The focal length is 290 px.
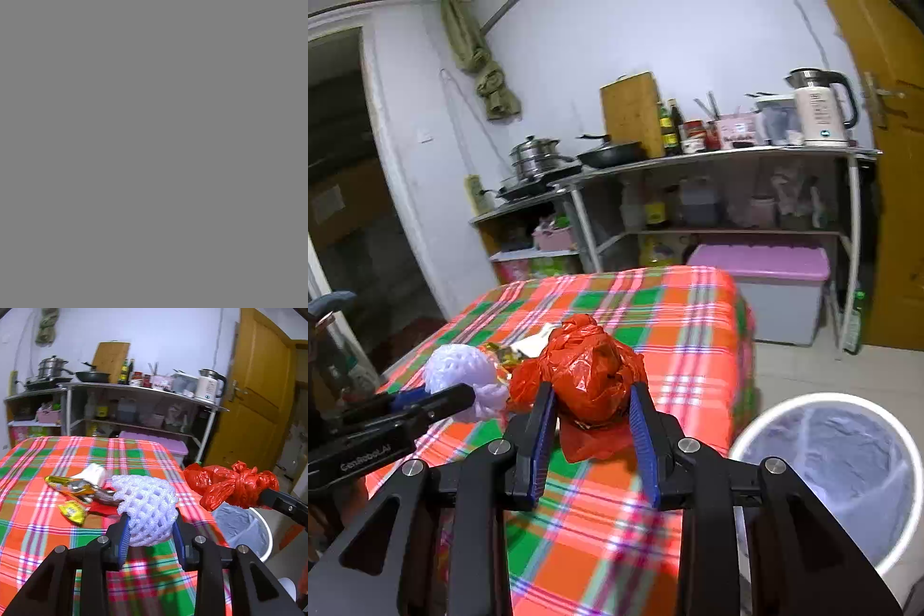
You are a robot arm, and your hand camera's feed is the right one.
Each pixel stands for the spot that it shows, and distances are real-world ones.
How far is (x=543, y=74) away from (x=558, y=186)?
91.4 cm

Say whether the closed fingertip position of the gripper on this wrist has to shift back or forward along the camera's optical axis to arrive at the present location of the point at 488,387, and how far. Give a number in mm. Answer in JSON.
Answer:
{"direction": "forward", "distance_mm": 61}

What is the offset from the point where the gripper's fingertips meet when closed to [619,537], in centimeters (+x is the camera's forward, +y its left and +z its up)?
(4.3, -1.6, -13.2)

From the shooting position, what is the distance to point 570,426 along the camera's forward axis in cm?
12.0

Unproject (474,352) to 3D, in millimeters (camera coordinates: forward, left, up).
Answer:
(198, 105, -32)

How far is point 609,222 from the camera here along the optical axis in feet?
4.294

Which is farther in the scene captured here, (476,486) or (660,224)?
(660,224)

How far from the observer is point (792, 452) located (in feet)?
0.996

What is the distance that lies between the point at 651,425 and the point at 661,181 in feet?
4.253

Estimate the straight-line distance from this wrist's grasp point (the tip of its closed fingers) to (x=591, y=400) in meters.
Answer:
0.018

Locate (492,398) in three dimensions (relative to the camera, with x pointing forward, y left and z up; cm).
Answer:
(18.6, 8.6, -6.4)

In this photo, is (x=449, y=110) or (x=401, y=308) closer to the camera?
(x=449, y=110)

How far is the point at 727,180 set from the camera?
1158 millimetres

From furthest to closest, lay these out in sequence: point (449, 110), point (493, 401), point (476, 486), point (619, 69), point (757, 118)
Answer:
point (449, 110) > point (619, 69) > point (757, 118) > point (493, 401) > point (476, 486)

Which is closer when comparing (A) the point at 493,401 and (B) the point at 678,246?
(A) the point at 493,401

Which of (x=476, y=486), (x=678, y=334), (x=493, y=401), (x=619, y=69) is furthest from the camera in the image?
(x=619, y=69)

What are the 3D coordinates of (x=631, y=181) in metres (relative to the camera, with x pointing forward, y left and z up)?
(1.241, -0.078, 0.574)

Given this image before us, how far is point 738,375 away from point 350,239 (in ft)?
10.039

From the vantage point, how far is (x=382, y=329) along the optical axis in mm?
2154

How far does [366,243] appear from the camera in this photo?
1.958 meters

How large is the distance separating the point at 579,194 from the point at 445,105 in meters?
1.085

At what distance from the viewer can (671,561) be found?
0.476 ft

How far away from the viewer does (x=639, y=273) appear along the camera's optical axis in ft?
1.901

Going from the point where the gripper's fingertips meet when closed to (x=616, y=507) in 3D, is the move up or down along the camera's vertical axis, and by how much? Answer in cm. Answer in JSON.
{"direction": "down", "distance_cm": 11.9}

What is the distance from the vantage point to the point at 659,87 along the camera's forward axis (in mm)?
1056

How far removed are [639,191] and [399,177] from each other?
4.012 ft

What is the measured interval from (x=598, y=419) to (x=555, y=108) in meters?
1.765
